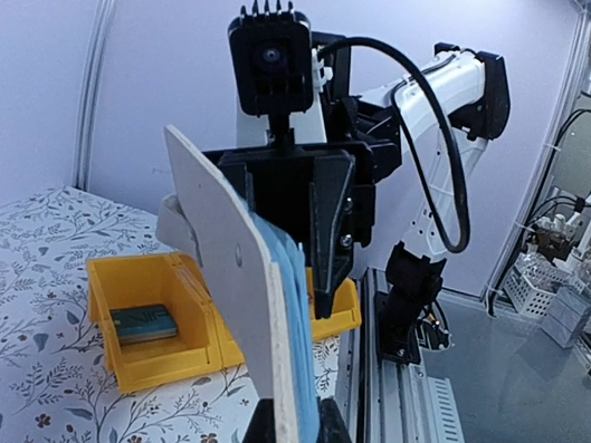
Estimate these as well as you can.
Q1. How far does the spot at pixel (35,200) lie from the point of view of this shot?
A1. 696 millimetres.

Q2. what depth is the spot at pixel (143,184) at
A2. 858 millimetres.

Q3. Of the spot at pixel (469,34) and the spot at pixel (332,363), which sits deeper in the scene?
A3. The spot at pixel (469,34).

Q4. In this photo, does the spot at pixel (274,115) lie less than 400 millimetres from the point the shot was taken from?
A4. Yes.

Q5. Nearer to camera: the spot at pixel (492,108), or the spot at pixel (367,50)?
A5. The spot at pixel (492,108).

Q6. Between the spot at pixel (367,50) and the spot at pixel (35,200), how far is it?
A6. 765 millimetres.

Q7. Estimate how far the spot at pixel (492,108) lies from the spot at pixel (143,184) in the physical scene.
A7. 751 millimetres.

